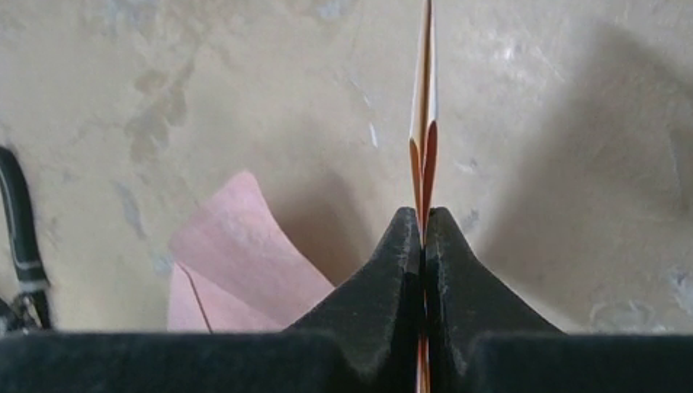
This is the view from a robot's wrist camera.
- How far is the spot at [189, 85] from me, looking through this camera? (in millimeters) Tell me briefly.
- Somewhere near 326 mm.
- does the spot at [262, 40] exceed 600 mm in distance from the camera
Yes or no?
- No.
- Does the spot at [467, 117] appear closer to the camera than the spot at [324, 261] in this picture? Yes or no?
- Yes.
